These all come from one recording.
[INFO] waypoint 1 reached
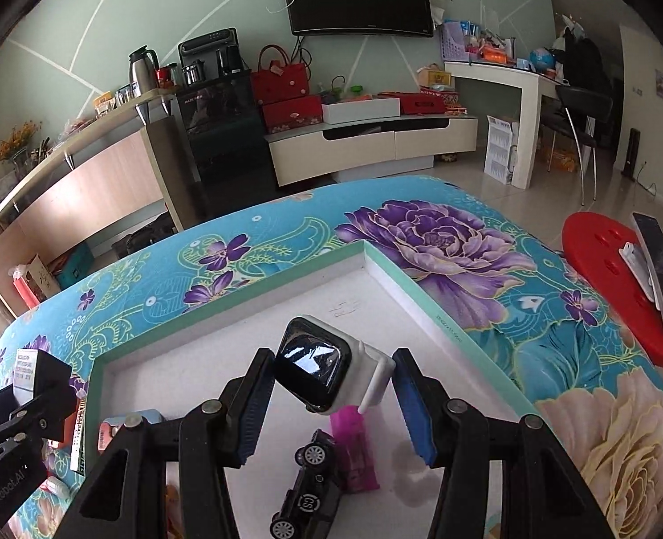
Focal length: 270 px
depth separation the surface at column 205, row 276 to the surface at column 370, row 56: 1015 mm
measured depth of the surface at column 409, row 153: 1398 mm
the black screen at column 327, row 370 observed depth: 96 mm
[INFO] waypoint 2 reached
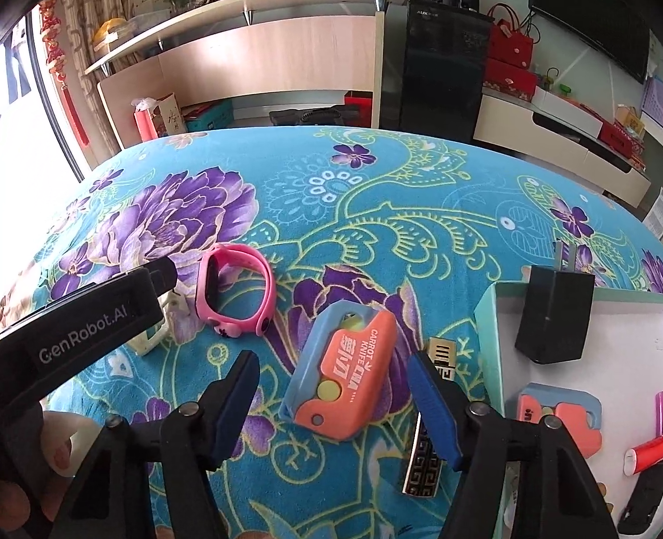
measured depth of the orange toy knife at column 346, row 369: 119 mm
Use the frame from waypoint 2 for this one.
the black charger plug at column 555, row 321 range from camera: 105 mm
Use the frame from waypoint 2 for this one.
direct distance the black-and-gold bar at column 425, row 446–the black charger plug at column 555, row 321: 92 mm
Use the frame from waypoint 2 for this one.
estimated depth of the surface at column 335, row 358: 123 mm
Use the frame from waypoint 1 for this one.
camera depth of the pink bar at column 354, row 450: 127 mm
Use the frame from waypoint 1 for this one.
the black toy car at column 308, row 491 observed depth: 97 mm
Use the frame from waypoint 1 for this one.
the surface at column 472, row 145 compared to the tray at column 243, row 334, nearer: The tray at column 243, row 334
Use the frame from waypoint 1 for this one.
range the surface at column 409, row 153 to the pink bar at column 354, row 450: 1540 mm
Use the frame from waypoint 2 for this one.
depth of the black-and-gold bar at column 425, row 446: 94 mm
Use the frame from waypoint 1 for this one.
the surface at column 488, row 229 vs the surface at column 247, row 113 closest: The surface at column 488, row 229
